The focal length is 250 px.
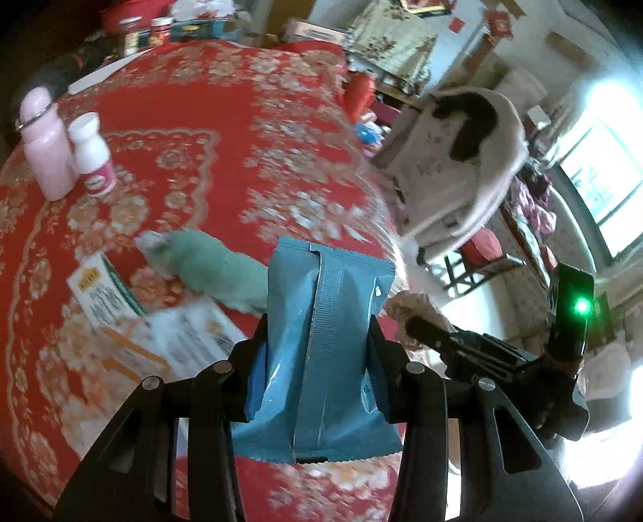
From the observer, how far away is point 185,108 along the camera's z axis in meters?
0.356

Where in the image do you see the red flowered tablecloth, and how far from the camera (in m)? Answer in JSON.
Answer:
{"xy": [225, 133], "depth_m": 0.351}

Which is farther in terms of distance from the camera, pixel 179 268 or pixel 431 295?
pixel 431 295

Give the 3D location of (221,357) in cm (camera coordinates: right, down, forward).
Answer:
(-7.6, 7.4, 17.5)

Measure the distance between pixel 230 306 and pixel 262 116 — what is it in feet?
1.219

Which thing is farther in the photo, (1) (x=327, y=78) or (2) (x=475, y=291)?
(2) (x=475, y=291)

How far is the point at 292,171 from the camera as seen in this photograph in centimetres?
35.3

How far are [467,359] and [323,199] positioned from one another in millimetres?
280

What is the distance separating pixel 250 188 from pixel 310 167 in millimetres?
111

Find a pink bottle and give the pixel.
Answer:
[44, 145]

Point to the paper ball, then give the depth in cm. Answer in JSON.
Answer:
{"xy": [410, 307], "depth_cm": 20.0}

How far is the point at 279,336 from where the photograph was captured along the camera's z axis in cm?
9.6

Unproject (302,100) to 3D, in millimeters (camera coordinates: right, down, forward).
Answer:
(-35, -380, 488)

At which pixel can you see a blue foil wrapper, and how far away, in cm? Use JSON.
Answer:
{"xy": [326, 321], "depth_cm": 10.0}

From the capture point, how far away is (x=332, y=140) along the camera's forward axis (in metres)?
0.437

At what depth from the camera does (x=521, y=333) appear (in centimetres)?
134.2

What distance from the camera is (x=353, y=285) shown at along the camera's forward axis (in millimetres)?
108

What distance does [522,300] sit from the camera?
1592mm

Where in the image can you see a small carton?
(103, 291)

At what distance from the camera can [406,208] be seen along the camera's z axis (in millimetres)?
880

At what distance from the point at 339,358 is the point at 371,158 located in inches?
42.16

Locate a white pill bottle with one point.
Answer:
[93,157]

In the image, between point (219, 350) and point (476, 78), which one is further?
point (476, 78)
